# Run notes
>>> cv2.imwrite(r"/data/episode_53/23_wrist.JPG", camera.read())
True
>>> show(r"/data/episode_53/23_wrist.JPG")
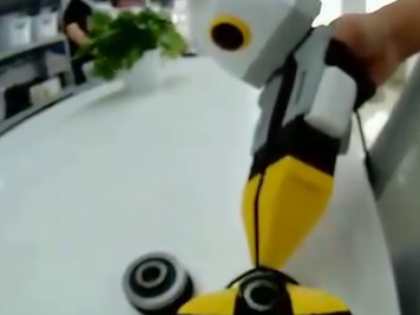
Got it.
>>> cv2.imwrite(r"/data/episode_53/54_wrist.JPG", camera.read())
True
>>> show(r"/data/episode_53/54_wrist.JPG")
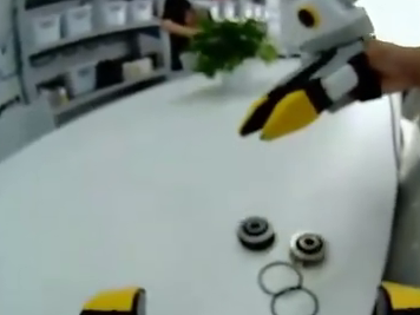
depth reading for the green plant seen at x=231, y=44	83 centimetres.
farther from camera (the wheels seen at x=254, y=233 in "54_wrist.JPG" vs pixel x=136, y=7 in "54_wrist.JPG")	Pixel x=136, y=7 in "54_wrist.JPG".
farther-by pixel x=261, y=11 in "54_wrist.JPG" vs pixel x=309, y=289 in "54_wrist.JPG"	355 centimetres.
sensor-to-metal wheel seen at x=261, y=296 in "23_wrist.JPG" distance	12 centimetres.
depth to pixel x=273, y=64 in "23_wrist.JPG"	16 centimetres.
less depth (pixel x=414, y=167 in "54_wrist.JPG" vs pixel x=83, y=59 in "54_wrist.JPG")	Pixel x=414, y=167 in "54_wrist.JPG".
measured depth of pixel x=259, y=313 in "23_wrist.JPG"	11 centimetres.
